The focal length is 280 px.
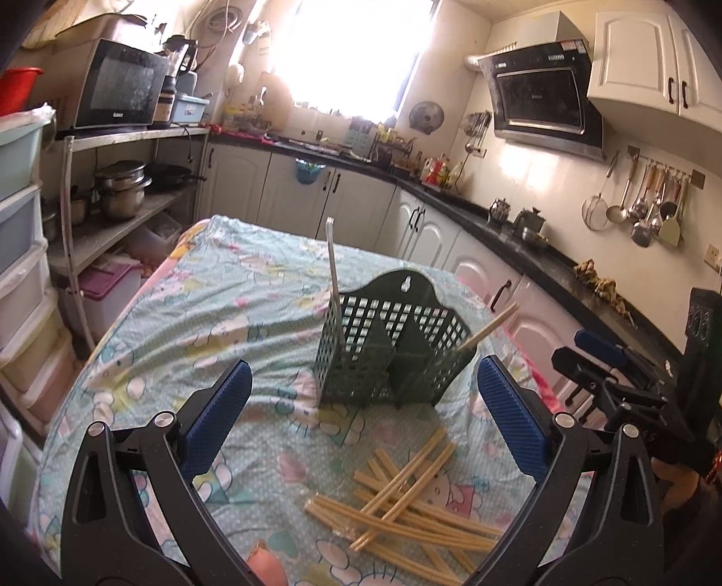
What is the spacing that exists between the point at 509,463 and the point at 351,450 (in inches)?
8.93

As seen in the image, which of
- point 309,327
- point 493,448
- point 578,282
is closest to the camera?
point 493,448

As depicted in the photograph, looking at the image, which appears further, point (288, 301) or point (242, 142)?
point (242, 142)

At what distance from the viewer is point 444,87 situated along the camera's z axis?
186.5cm

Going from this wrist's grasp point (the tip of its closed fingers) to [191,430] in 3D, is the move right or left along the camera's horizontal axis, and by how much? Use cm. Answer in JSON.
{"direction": "left", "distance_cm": 4.9}

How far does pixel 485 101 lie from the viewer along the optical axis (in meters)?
1.72

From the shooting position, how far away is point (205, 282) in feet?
1.42

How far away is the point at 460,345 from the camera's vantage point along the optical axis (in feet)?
1.04

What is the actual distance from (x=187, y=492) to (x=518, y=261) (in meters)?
0.86

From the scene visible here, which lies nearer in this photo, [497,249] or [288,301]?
[288,301]

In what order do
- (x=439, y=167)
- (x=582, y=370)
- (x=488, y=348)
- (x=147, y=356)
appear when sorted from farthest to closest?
(x=439, y=167) → (x=488, y=348) → (x=147, y=356) → (x=582, y=370)

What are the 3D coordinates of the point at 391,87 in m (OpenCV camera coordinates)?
(0.266, -1.696, 1.902)

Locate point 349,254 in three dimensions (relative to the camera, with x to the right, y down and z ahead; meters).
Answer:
(-0.029, -0.085, 0.726)

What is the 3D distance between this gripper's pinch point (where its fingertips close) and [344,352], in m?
0.14

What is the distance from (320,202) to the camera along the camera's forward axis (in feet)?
5.58

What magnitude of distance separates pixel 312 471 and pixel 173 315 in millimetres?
288

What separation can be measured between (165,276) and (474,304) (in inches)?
28.44

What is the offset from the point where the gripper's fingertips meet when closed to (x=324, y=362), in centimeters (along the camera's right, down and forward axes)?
(-4.0, 5.0, 17.6)

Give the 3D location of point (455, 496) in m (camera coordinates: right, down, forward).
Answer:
(0.108, 0.238, 0.236)

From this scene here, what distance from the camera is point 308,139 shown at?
1946mm

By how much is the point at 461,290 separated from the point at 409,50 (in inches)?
90.15

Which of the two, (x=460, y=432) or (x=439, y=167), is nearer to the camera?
(x=460, y=432)

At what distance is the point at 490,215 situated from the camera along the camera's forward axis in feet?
4.18

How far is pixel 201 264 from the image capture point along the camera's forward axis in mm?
479

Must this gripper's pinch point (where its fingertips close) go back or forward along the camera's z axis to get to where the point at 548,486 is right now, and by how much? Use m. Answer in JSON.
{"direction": "back", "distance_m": 0.090}

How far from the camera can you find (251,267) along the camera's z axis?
52.6 cm

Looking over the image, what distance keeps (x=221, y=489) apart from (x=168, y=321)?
0.805 feet
